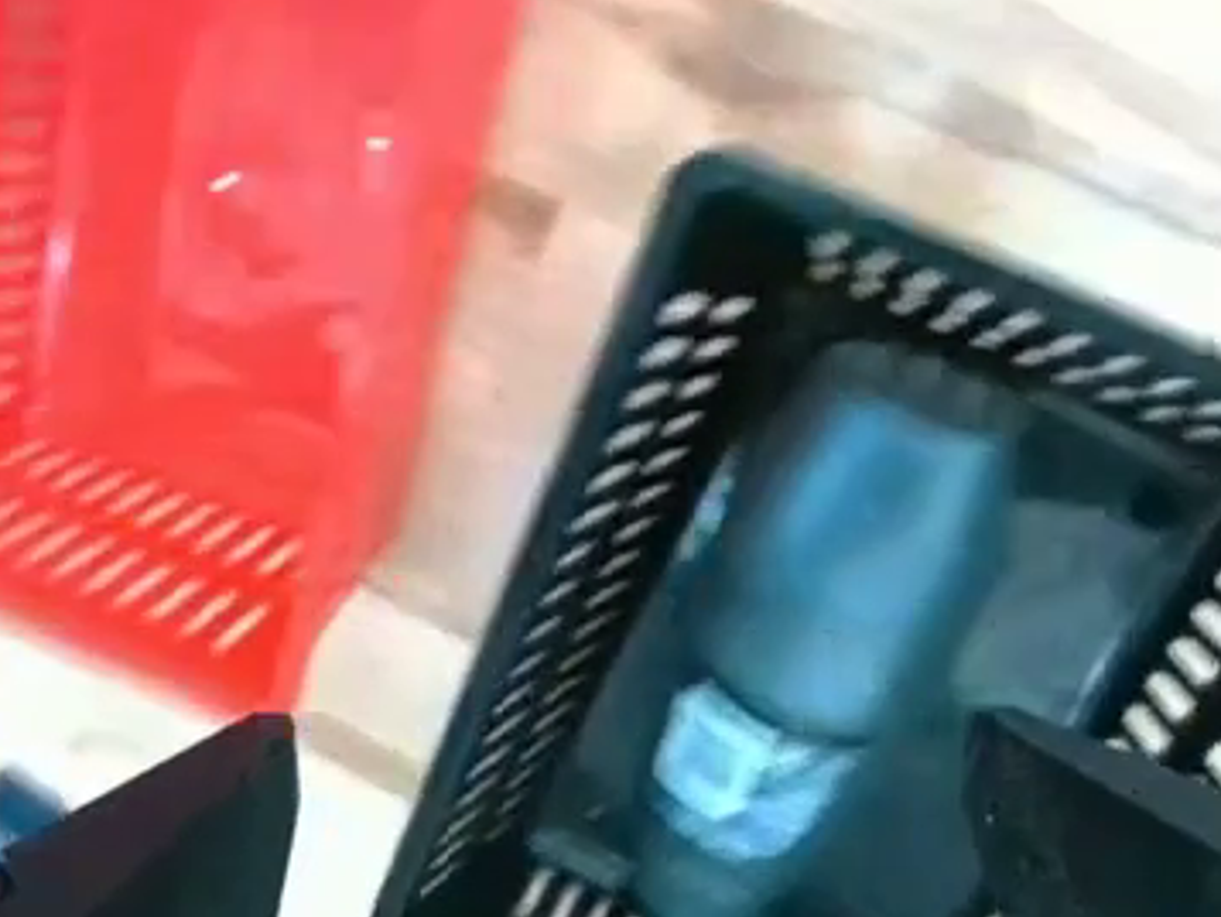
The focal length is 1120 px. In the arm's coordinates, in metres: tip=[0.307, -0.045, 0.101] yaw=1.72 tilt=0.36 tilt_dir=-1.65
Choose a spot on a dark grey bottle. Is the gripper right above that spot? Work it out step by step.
Dark grey bottle: at (819, 641)
Going straight down, the gripper lands at: (770, 596)
Gap right in the picture ≈ 0.007 m
Gap up in the picture ≈ -0.006 m
Picture right, in the arm's axes = (cos(yaw), sin(yaw)) = (cos(1.72), sin(1.72)) = (-0.149, 0.989)
Picture up, in the arm's axes = (-sin(yaw), cos(yaw)) = (-0.989, -0.149)
Move = gap right × picture right + gap up × picture up = 0.007 × (-0.149, 0.989) + (-0.006) × (-0.989, -0.149) = (0.005, 0.008) m
Goal = tip + move = (0.307, -0.045) + (0.005, 0.008) = (0.312, -0.037) m
Length of the move = √(0.005² + 0.008²) = 0.009 m
Lined up (within 0.02 m)? 0.009 < 0.02, so yes
